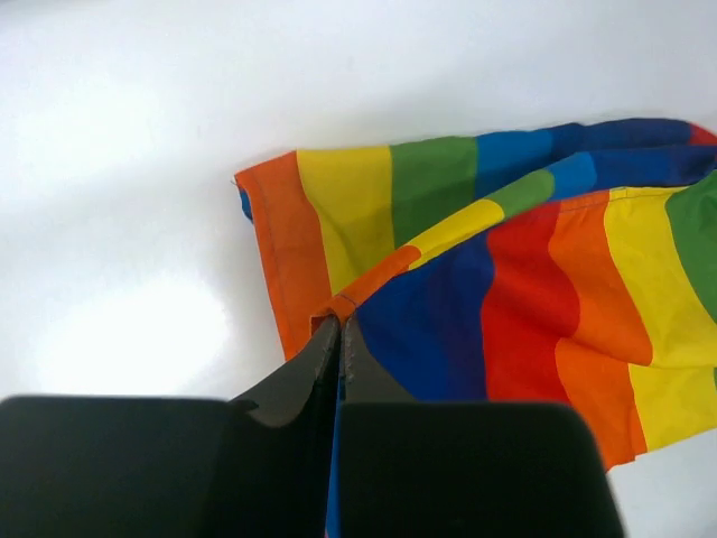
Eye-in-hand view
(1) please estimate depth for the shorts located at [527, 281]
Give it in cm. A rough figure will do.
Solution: about 33 cm
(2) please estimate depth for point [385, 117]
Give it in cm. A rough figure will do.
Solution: about 35 cm
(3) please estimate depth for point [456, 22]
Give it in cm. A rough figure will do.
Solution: about 36 cm
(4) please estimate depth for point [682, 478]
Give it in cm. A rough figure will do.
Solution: about 42 cm
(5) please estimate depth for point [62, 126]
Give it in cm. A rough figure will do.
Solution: about 30 cm
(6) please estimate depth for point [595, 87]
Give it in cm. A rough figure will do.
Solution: about 39 cm
